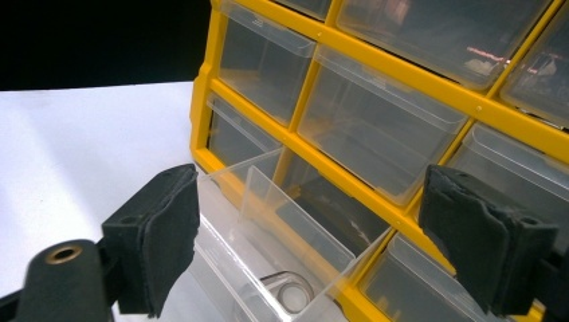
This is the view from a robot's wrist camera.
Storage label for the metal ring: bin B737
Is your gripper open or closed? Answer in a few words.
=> It is open.
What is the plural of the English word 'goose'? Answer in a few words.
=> It is 'geese'.
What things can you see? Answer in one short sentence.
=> I can see a yellow-framed cabinet with clear drawers, a ring-shaped metal item, a white surface and my dark gripper fingers.
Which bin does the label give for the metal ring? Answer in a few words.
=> Bin B737
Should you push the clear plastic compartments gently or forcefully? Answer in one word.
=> Gently
What is the depth separation between the point at x=448, y=297 and the point at x=401, y=289, the farther of the two? A rough figure will do.
=> Around 3 cm.
